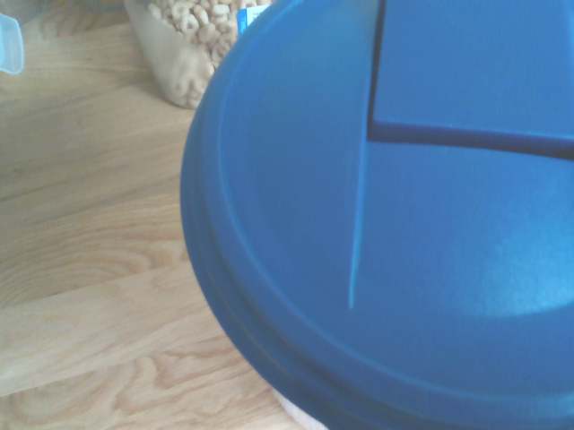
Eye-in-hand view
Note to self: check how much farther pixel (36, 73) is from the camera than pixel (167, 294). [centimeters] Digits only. 6.2
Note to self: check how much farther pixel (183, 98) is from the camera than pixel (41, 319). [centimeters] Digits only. 5.7
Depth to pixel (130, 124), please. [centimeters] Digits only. 36.0
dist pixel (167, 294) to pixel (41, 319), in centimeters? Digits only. 6.9
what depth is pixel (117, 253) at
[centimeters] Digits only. 32.1
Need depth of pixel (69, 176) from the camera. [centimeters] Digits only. 34.2
